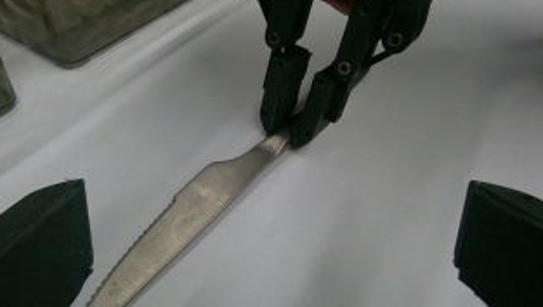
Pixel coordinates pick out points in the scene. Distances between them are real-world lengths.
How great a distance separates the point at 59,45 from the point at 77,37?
0.01 metres

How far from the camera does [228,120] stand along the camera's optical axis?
198 millimetres

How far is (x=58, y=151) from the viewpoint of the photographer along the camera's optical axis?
16.5 cm

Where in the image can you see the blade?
(172, 228)

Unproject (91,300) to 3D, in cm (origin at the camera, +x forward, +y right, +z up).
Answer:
(12.5, -6.3, -5.2)

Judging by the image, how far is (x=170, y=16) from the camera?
25.8 cm

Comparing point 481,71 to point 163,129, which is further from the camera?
point 481,71

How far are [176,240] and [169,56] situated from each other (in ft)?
0.42

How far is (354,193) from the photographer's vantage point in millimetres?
180

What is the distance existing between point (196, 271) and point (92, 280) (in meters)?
0.04

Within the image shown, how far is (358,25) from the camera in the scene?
0.15 metres

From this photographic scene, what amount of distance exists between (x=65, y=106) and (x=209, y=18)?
0.406 ft

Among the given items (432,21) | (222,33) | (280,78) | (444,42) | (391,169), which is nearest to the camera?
(280,78)

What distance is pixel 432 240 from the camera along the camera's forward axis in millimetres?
169

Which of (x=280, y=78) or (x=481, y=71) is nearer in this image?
(x=280, y=78)

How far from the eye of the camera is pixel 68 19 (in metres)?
0.19

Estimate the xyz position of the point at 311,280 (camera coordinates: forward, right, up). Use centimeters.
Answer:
(14.6, 1.5, -4.9)

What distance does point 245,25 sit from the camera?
0.872ft
